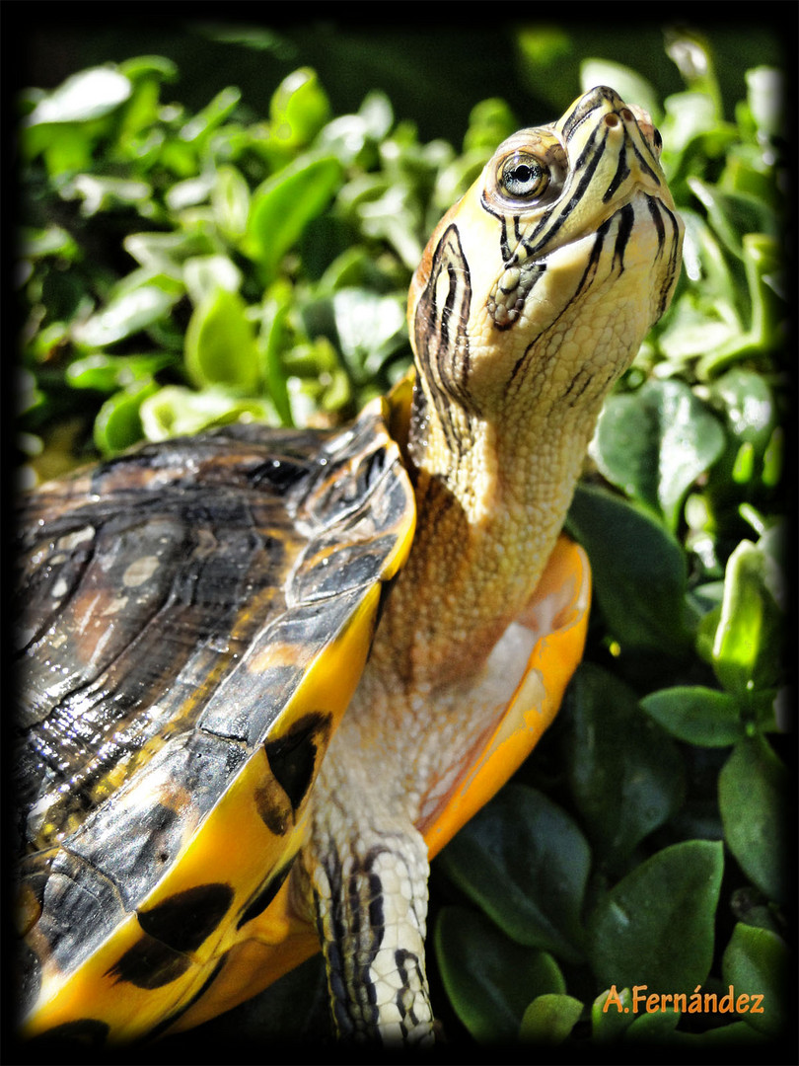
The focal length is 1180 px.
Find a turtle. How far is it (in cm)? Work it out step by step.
Pixel: (327, 624)
Edges: (65, 1033), (647, 118)
Size in pixels = sqrt((647 - 65)^2 + (1033 - 118)^2) = 1084 px
Physical size: about 13.5 cm
Distance = focal length * physical size / size in pixels = 1180 * 13.5 / 1084 = 14.7 cm
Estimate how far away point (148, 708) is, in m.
0.145
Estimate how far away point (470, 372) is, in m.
0.146
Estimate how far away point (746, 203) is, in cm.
18.6
